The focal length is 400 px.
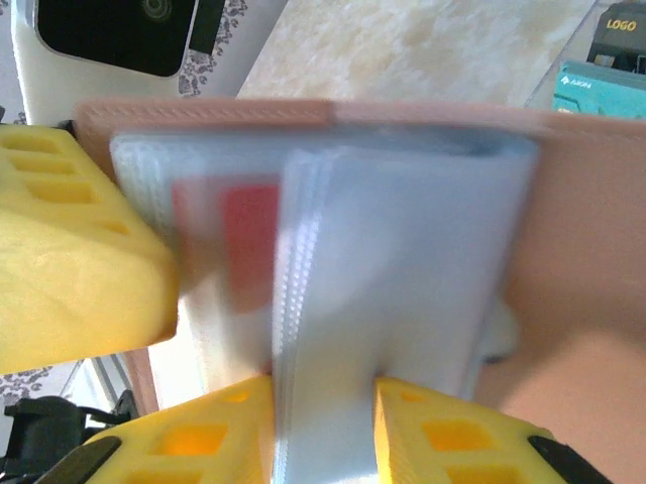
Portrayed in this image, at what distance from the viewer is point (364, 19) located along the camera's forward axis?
50.2cm

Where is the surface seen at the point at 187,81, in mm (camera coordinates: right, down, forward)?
(-235, -285, 681)

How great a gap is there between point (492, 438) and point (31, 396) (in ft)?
2.646

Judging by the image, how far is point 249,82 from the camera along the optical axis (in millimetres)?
663

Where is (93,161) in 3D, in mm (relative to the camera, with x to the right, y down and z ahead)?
(-52, -19, 89)

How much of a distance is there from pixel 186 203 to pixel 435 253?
48mm

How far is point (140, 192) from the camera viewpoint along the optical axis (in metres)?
0.074

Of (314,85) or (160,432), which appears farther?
(314,85)

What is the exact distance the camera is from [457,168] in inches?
2.71

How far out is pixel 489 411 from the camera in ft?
0.236

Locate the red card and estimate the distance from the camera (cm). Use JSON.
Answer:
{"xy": [247, 242], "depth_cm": 7.8}

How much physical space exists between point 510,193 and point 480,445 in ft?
0.148

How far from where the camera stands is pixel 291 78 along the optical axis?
571 mm

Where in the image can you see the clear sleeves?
[404,253]

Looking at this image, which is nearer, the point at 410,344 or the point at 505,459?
the point at 505,459

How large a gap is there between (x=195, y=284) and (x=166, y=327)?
0.016 meters

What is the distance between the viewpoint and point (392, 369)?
0.090m

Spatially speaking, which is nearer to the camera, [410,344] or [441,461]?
[441,461]

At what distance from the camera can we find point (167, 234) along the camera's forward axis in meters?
0.077
